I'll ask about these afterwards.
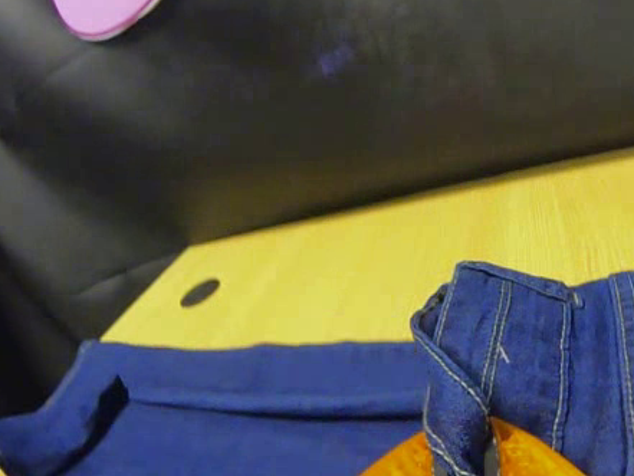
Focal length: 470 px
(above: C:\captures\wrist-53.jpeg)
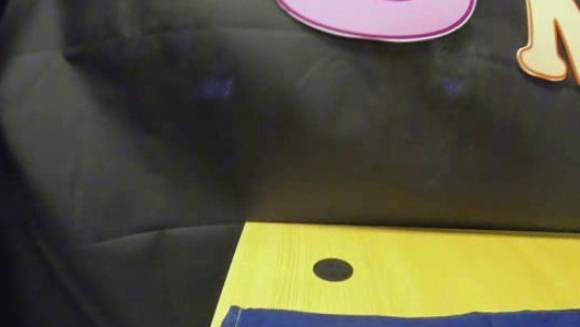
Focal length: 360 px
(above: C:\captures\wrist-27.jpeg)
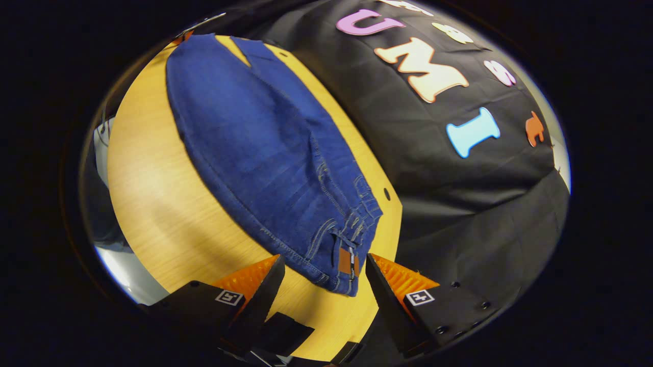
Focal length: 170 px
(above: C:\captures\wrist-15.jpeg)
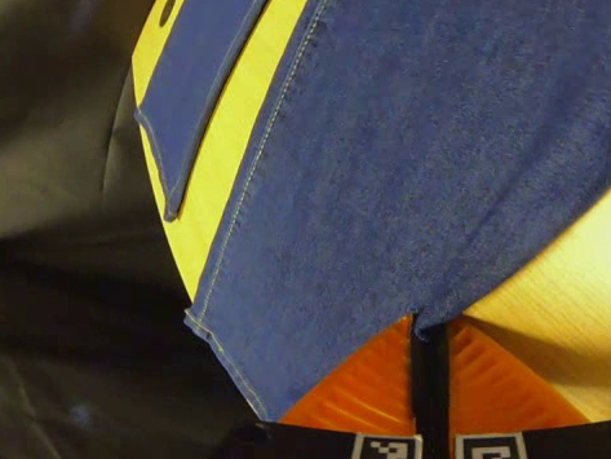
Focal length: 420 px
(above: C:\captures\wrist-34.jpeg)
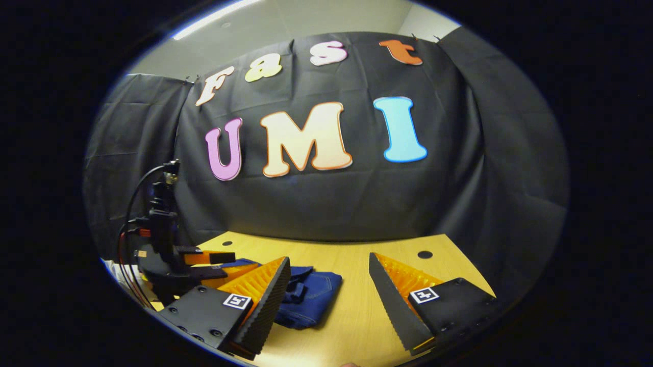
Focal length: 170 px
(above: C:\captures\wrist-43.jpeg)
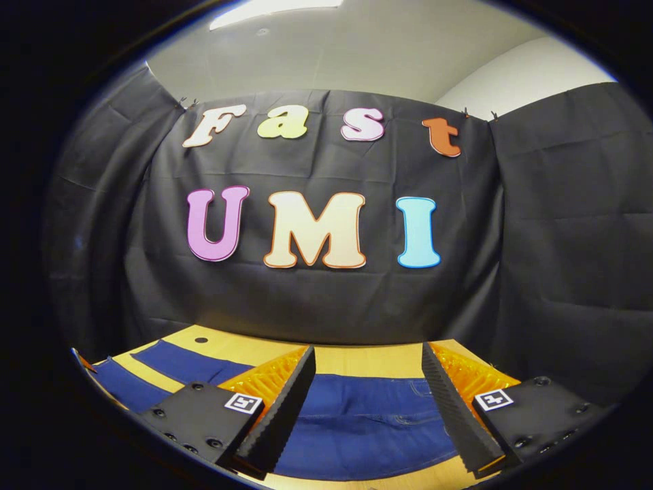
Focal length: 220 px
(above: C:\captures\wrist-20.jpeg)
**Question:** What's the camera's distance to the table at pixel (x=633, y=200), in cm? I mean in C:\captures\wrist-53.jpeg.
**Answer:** Around 30.5 centimetres.

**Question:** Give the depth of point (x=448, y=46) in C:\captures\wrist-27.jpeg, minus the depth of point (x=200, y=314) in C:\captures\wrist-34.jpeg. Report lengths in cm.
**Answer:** 9.6 centimetres.

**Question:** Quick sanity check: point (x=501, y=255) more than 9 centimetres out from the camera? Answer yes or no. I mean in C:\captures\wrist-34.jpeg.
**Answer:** Yes.

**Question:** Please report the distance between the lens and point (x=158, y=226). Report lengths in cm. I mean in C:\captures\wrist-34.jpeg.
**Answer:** Around 95.0 centimetres.

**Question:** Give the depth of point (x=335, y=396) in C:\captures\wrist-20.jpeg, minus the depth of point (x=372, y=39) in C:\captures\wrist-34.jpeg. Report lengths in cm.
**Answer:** 19.9 centimetres.

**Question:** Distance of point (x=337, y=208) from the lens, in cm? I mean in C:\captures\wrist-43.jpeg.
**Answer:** Around 60.2 centimetres.

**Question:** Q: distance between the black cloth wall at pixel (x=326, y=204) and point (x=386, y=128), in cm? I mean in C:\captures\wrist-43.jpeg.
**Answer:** Around 39.3 centimetres.

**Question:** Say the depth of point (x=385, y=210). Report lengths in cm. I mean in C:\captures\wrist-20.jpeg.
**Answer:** Around 78.4 centimetres.

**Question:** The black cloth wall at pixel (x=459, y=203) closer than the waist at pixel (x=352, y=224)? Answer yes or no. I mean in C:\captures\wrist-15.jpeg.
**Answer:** No.

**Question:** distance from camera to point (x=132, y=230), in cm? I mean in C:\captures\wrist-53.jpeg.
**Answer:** Around 66.4 centimetres.

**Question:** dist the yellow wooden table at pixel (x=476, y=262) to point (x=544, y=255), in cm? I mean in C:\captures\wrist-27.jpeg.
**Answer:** Around 16.2 centimetres.

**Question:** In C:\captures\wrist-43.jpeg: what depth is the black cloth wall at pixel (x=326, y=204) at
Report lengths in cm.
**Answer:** Around 60.5 centimetres.

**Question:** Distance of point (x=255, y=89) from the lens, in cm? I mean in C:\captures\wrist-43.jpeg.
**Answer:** Around 61.5 centimetres.

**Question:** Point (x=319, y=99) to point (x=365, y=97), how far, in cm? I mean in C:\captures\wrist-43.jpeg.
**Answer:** Around 18.6 centimetres.

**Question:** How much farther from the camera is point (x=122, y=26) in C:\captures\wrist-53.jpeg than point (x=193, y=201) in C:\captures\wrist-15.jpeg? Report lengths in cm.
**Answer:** 33.0 centimetres.

